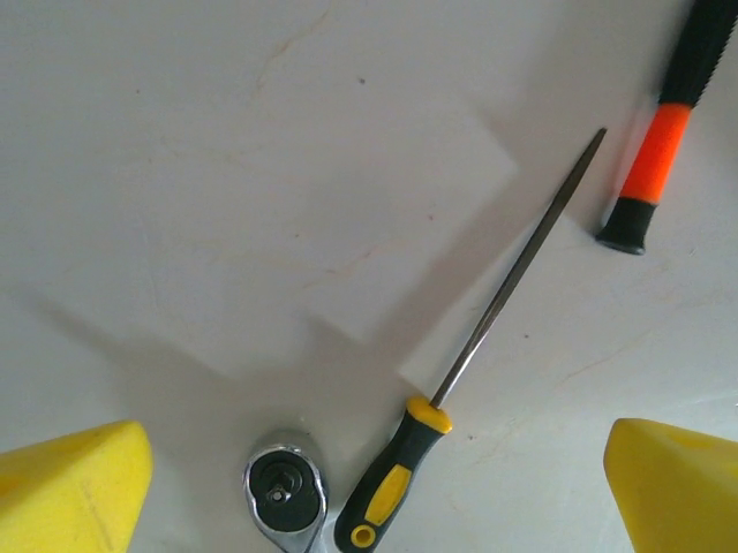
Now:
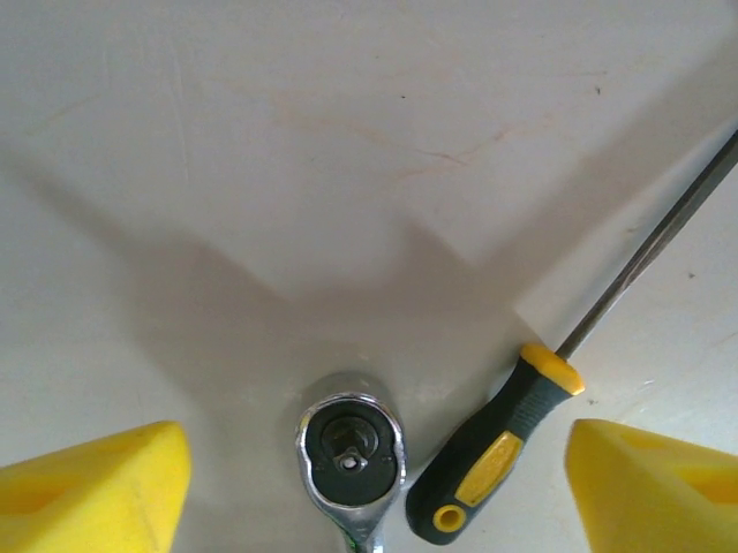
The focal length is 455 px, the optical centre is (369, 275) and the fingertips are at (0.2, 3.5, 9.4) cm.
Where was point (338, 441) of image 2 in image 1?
[272, 481]
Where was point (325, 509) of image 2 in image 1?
[269, 535]
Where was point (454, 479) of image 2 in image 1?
[363, 505]
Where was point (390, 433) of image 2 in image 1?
[310, 473]
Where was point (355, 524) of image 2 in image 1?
[292, 546]
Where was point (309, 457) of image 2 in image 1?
[254, 496]
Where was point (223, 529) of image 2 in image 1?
out of view
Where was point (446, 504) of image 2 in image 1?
[359, 524]
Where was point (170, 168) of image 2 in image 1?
[143, 298]
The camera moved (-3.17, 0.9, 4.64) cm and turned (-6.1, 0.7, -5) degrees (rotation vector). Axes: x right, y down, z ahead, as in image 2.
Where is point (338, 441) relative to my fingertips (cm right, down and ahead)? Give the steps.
Match in image 1: (272, 481)
Lens distortion: small
With the camera's turn undone = (272, 481) rotated by (6.1, -0.7, 5) degrees = (255, 417)
Parallax in x = 255 - 338 = -83 px
Pixels from centre = 255 - 369 = -114 px
Depth = (focal length * move right - pixels from centre * move ahead) / parallax = (455 * (-3.17) - (-114) * 4.64) / (-83) = (-1442.35 - (-528.96)) / (-83) = -913.39 / (-83) = 11.0 cm
Right of the camera = (x - centre x) * depth / focal length = (338 - 369) * 11.0 / 455 = -0.7 cm
Down from the camera = (y - centre y) * depth / focal length = (441 - 275) * 11.0 / 455 = 4.0 cm
Offset = (right, down, depth) - fingertips = (-0.7, 4.0, 11.0) - (0.2, 3.5, 9.4) = (-0.9, 0.5, 1.6) cm
If I closed now, would that point be between the fingertips? maybe
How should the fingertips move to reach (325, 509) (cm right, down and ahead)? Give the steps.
Match in image 1: (269, 535)
Lens distortion: small
With the camera's turn undone = (269, 535) rotated by (6.1, -0.7, 5) degrees = (249, 466)
Parallax in x = 249 - 325 = -76 px
Pixels from centre = 249 - 369 = -120 px
Depth = (focal length * move right - pixels from centre * move ahead) / parallax = (455 * (-3.17) - (-120) * 4.64) / (-76) = (-1442.35 - (-556.8)) / (-76) = -885.55 / (-76) = 11.7 cm
Right of the camera = (x - centre x) * depth / focal length = (325 - 369) * 11.7 / 455 = -1.1 cm
Down from the camera = (y - centre y) * depth / focal length = (509 - 275) * 11.7 / 455 = 6.0 cm
Offset = (right, down, depth) - fingertips = (-1.1, 6.0, 11.7) - (0.2, 3.5, 9.4) = (-1.3, 2.5, 2.3) cm
If I closed now, would that point be between the fingertips? no
